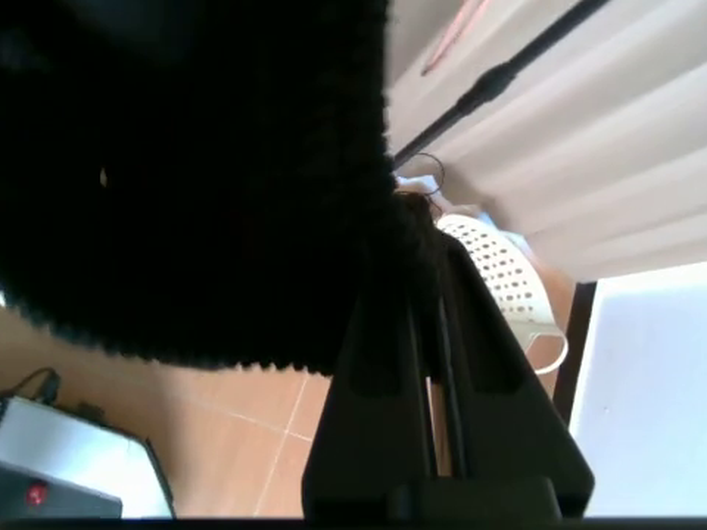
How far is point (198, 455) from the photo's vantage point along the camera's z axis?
3.802 ft

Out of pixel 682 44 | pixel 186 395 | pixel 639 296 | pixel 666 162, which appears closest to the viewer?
pixel 682 44

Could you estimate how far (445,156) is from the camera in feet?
4.281

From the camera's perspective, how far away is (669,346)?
1.273 m

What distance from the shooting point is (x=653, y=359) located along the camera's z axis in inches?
51.28

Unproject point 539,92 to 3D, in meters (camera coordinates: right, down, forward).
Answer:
(0.386, -0.357, 0.962)

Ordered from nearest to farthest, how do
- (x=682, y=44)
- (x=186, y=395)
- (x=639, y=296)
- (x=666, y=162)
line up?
(x=682, y=44)
(x=666, y=162)
(x=186, y=395)
(x=639, y=296)

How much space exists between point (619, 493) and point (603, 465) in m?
0.089

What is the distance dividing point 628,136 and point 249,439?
3.706 feet

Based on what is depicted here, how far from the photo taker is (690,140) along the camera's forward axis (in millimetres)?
921

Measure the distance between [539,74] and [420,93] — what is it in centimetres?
31.2

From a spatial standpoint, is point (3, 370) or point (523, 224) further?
point (523, 224)

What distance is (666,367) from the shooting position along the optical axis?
1.257 m

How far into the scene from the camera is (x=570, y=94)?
0.946 metres

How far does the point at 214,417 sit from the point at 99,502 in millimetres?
357

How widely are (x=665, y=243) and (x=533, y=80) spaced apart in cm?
68.8

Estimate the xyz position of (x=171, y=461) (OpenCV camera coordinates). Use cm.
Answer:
(-42.3, 46.2, 113.4)

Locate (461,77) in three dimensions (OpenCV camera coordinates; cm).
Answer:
(24.5, -42.1, 105.9)

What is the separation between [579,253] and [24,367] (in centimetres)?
154.2

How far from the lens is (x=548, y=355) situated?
44.85 inches

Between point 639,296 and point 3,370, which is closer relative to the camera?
point 3,370

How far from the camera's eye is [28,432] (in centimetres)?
82.9

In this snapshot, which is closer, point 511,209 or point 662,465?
point 662,465
